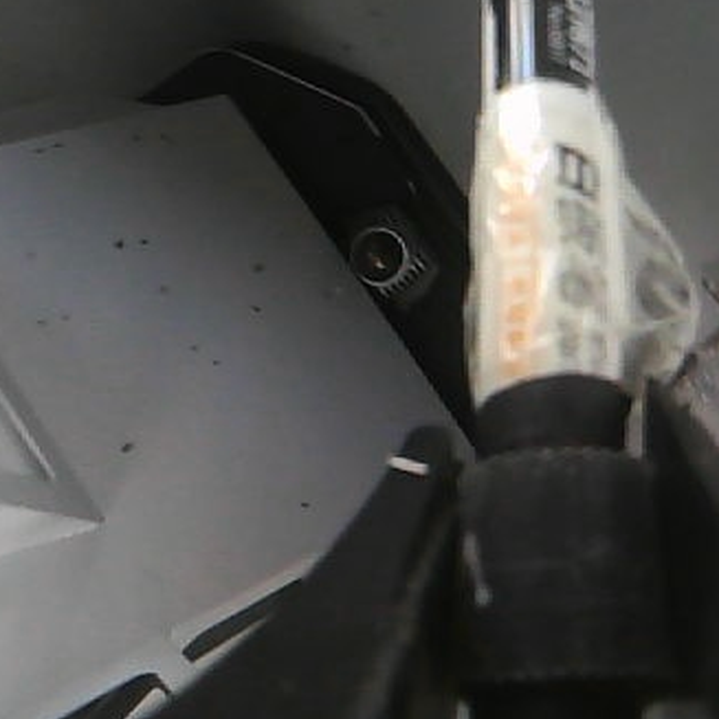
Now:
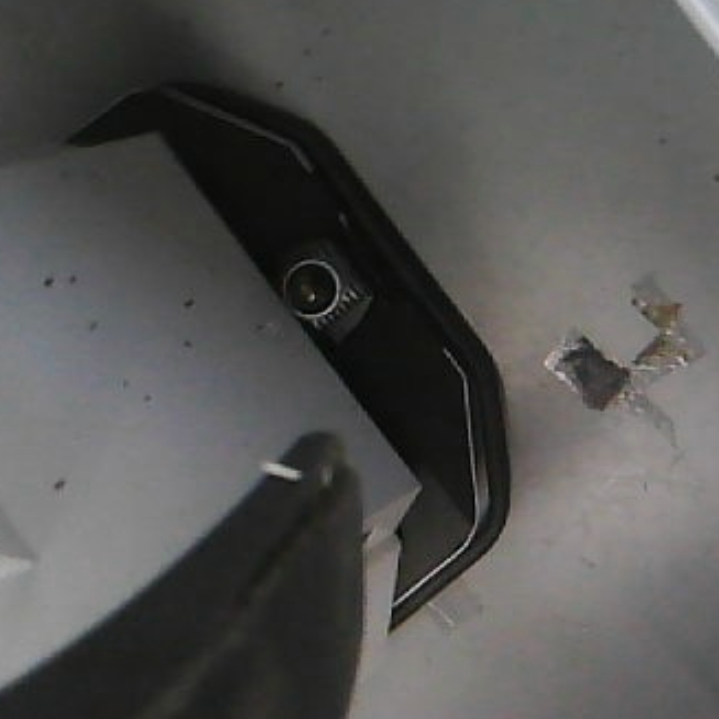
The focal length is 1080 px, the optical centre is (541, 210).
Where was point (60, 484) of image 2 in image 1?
[127, 448]
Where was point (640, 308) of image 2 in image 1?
[710, 291]
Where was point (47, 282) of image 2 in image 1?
[117, 245]
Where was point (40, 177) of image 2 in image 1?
[112, 138]
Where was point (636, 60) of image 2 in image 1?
[712, 30]
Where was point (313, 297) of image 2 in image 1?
[381, 265]
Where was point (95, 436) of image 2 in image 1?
[163, 400]
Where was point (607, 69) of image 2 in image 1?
[682, 38]
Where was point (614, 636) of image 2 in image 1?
hidden
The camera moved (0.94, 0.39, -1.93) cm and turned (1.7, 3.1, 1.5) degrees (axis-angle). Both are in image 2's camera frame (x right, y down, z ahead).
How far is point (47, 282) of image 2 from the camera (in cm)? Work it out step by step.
In image 1: (117, 245)
Lens distortion: small
Corrected for the turn = (117, 245) rotated by (-1.7, -3.1, -1.5) degrees = (49, 290)
Disparity in y = 290 - 282 = 8 px, too small to triangulate
Depth by eye ≈ 67.8 cm
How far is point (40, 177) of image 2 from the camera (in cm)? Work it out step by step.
In image 1: (112, 138)
Lens distortion: small
Corrected for the turn = (112, 138) rotated by (-1.7, -3.1, -1.5) degrees = (42, 181)
Disparity in y = 181 - 177 = 4 px, too small to triangulate
Depth by eye ≈ 73.8 cm
